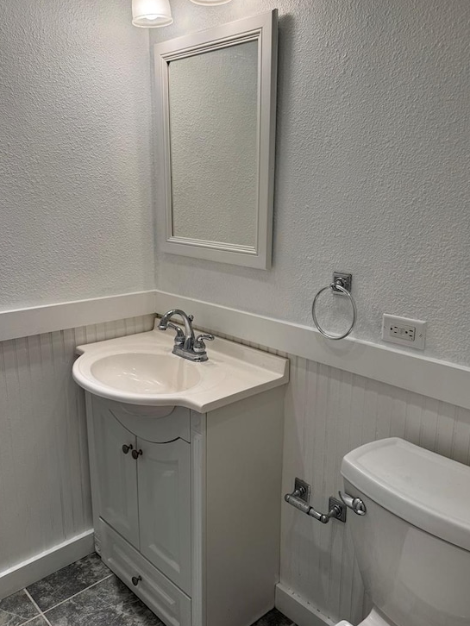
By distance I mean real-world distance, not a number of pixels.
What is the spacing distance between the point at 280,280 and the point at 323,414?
415 millimetres

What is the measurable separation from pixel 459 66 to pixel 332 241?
0.51 meters

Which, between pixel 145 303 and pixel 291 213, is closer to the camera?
pixel 291 213

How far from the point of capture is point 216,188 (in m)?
1.71

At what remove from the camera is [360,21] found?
1254 millimetres

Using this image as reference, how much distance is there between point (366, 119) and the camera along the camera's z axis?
128 centimetres

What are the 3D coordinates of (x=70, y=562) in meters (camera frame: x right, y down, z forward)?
(-0.61, 0.93, 1.95)

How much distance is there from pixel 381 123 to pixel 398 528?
3.04 feet

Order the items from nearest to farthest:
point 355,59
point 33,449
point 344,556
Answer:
1. point 355,59
2. point 344,556
3. point 33,449

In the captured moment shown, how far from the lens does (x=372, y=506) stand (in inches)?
44.1

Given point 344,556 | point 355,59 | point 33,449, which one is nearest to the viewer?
point 355,59

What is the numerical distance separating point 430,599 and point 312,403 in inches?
23.8

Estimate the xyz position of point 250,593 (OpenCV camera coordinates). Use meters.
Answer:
(0.05, 0.89, 1.65)

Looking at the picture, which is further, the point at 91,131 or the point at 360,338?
the point at 91,131

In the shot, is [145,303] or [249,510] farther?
[145,303]

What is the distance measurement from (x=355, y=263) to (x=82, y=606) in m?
1.43

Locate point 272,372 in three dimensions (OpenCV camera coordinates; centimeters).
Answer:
(11, 18, 159)

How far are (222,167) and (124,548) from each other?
52.5 inches

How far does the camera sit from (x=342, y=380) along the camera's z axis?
1438mm

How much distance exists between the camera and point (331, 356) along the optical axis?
1.45 metres

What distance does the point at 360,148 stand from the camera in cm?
130

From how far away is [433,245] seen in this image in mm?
1196

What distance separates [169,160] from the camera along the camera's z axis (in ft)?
6.08
